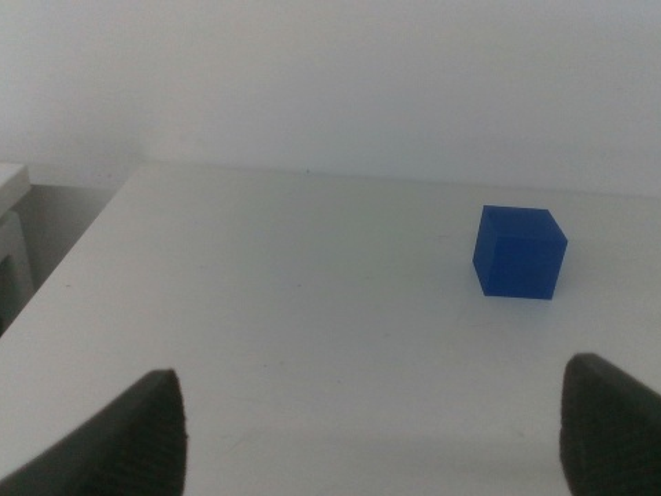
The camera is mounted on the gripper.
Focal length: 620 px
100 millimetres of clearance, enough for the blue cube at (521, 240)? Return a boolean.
true
